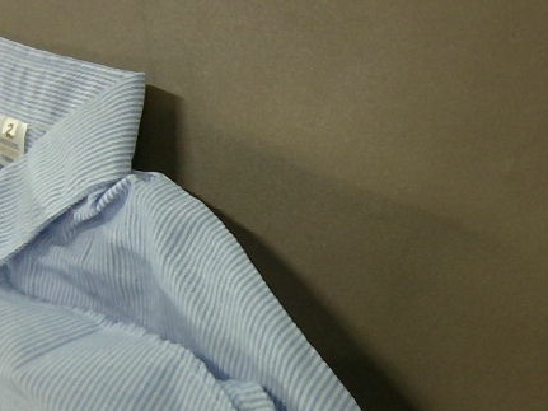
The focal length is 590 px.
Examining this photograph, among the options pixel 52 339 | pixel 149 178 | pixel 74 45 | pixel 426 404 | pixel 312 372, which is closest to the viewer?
pixel 312 372

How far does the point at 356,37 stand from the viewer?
22.9 cm

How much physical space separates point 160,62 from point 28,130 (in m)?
0.086

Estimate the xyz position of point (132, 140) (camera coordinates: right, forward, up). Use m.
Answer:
(-0.061, 0.264, 0.028)

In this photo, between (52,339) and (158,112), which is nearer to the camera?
(52,339)

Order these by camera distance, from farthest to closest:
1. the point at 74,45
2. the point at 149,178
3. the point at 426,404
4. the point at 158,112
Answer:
the point at 74,45
the point at 158,112
the point at 149,178
the point at 426,404

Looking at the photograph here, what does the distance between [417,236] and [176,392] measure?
0.099 m

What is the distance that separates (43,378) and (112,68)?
0.149 m

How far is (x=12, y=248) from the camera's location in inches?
11.31

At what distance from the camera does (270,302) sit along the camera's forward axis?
19.5 centimetres

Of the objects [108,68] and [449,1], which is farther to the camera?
[108,68]

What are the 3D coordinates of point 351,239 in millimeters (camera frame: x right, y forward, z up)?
(29, 220, -13)

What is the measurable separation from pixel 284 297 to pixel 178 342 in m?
0.044

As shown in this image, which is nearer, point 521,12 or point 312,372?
point 312,372

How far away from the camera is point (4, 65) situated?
1.064 feet

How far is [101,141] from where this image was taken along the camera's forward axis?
271 mm

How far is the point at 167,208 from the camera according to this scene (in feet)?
0.754

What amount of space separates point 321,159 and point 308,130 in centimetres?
1.3

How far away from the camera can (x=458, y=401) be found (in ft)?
0.638

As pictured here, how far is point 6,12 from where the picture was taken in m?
0.333

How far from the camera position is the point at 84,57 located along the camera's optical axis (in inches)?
11.83

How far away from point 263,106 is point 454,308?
0.112 metres

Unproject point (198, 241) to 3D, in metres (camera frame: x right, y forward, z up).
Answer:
(-0.027, 0.219, -0.013)
